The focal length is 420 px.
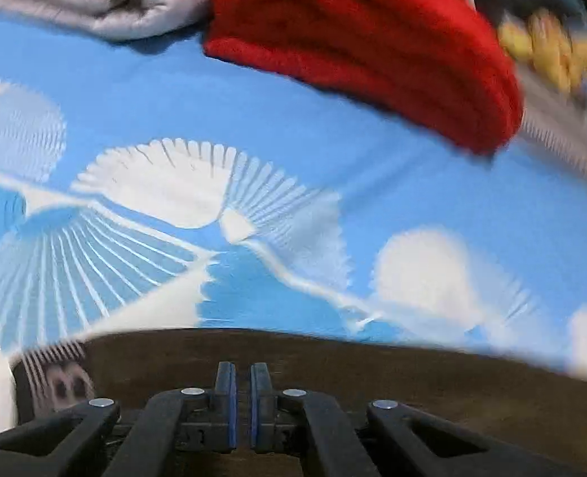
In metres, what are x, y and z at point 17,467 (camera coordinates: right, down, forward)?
(-0.048, 0.040, 0.054)

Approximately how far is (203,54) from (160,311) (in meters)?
0.521

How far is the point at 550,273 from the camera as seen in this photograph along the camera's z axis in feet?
1.866

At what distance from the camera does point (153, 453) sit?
0.068m

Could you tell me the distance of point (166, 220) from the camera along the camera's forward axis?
356 mm

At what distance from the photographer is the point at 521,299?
1.603ft

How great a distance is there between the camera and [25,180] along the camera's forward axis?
32.9cm

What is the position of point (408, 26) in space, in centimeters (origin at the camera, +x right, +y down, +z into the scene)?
(18.7, -33.6, 58.9)

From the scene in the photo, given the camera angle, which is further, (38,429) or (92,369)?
(92,369)

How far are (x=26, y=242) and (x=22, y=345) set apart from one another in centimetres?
9.6

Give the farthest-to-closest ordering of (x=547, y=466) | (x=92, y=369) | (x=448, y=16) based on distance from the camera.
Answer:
(x=448, y=16) > (x=92, y=369) > (x=547, y=466)

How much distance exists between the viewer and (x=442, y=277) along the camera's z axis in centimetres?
44.9

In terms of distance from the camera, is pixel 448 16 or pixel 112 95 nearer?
pixel 112 95

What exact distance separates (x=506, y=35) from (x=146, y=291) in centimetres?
169.3

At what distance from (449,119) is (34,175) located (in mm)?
670

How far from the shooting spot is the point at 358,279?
39.4 centimetres

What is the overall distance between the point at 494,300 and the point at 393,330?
18.1 cm

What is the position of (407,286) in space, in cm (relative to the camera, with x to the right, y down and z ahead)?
(11.6, 4.6, 41.5)

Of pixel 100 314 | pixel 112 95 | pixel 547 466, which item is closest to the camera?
pixel 547 466

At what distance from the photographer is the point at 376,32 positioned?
60.5 centimetres

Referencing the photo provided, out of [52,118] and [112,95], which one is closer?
[52,118]

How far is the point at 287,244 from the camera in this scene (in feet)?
1.276

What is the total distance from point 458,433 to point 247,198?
0.358 meters
